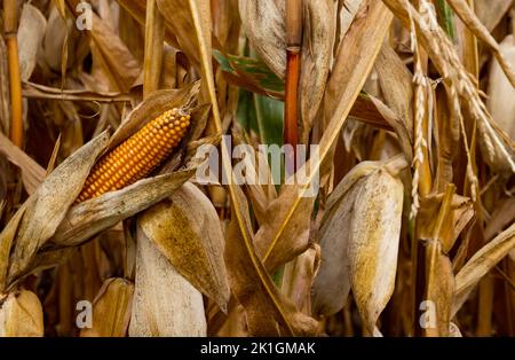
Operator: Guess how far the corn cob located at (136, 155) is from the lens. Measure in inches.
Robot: The corn cob located at (136, 155) sits about 47.6 in away.
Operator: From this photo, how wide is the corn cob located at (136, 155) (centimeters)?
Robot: Around 4.3 cm across.
